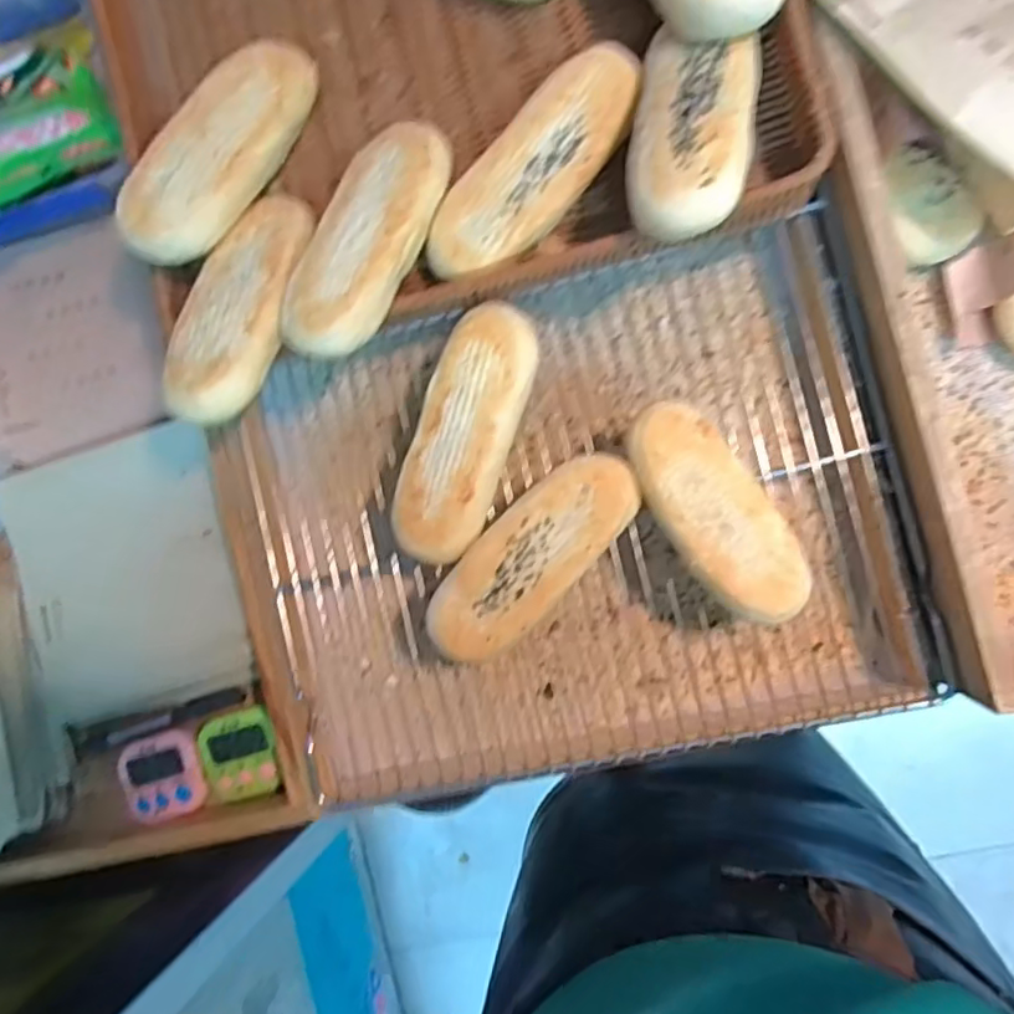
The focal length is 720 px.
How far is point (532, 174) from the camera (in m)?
0.41
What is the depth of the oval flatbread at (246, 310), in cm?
41.8
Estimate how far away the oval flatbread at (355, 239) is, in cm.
41.4
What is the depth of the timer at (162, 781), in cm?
53.1
